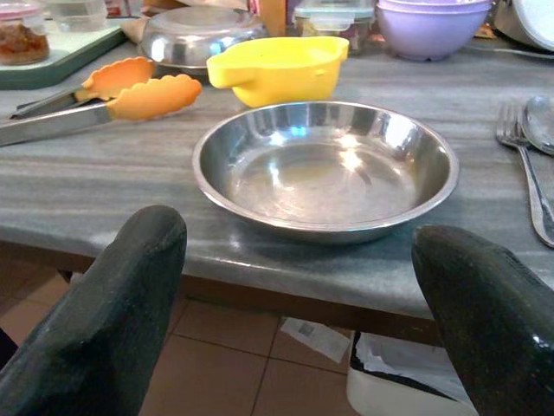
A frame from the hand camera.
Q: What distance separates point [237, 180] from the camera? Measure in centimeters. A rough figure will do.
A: 23 centimeters
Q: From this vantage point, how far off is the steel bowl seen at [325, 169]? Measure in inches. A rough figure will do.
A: 10 inches
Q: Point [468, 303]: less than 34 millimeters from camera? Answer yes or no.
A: no
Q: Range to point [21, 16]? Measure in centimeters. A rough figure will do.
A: 41 centimeters
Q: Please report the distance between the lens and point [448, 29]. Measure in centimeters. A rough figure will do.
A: 44 centimeters
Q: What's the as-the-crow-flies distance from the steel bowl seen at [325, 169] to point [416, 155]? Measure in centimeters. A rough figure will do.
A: 6 centimeters
